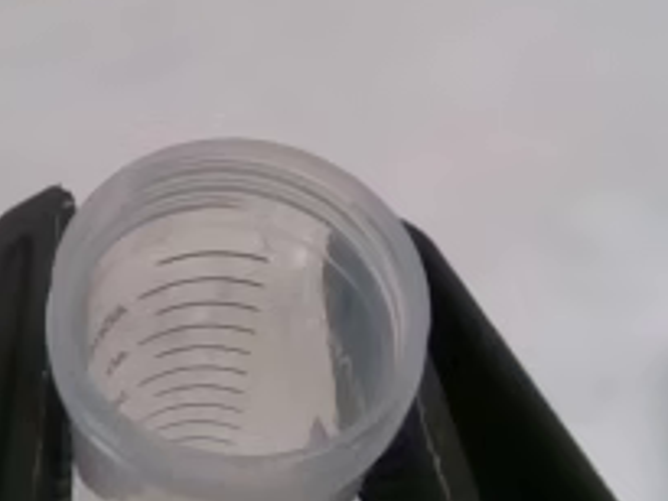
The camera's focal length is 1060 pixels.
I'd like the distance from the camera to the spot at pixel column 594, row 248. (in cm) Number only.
41.5

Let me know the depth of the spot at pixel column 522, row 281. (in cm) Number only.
40.4

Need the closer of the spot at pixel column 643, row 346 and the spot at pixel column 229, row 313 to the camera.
spot at pixel column 229, row 313

